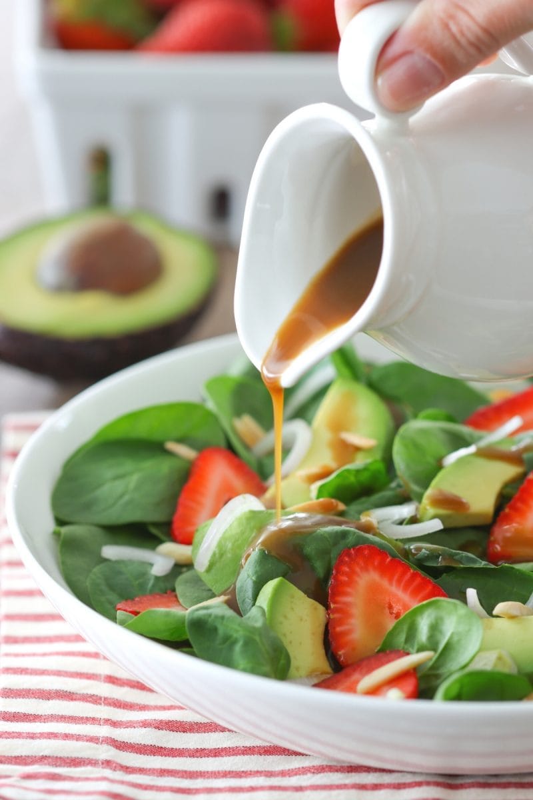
So how far is the spinach leaf at column 119, row 484 from the red strawberry slice at column 371, row 599?
(a) 4.6 cm
(b) 9.8 cm
(c) 2.2 cm
(d) 1.0 cm
(b)
How far off is the slivered almond at column 392, row 671 from whoever took this picture?
(a) 82.6 cm
(b) 40.4 cm
(c) 169.1 cm
(b)
Estimate how far the avocado pit at column 100, row 259 lies from the slivered almond at column 392, row 671 in the physical scene.
(a) 40.6 cm
(b) 19.8 cm
(c) 13.8 cm
(d) 28.4 cm
(d)
Which is farther away in this picture, the white onion slice at column 224, row 525 or the avocado pit?
(a) the avocado pit
(b) the white onion slice
(a)
What is the distance between the camera and the avocado chunk at column 328, row 439?
(a) 50.5 cm
(b) 86.9 cm
(a)
Would the spot at column 56, row 375 be more than 100 cm from the camera in this shot?
(a) Yes
(b) No
(b)
